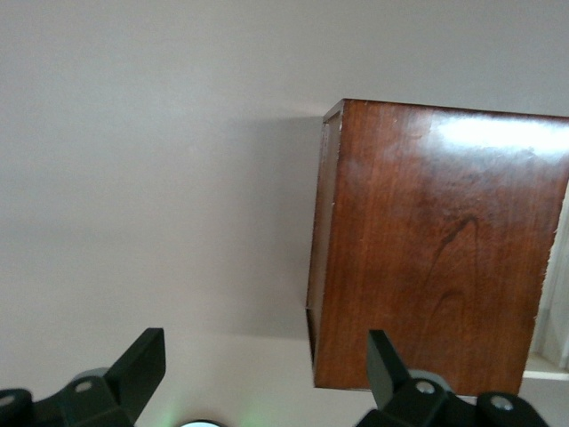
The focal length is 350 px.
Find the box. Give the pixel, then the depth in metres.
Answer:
[436,240], 0.390 metres

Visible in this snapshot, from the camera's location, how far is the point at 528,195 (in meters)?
0.380

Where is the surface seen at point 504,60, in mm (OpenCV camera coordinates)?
(351, -254, 551)

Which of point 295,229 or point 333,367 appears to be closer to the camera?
point 333,367

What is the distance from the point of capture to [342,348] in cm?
41.5

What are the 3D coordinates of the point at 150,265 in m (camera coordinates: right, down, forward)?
(-0.247, 0.087, 0.621)

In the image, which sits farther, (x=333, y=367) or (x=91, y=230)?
(x=91, y=230)

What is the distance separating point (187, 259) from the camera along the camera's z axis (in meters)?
0.618

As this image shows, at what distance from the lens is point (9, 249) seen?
2.022 feet

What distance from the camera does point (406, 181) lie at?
377 mm

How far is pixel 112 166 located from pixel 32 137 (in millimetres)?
141

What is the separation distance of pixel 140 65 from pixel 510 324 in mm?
647

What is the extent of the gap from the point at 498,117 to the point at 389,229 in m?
0.165

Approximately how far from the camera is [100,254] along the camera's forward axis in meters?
0.618

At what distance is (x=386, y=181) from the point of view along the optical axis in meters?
0.377

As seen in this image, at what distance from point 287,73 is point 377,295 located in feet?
1.231

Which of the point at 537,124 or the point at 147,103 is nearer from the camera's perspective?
the point at 537,124

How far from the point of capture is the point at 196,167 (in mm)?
587
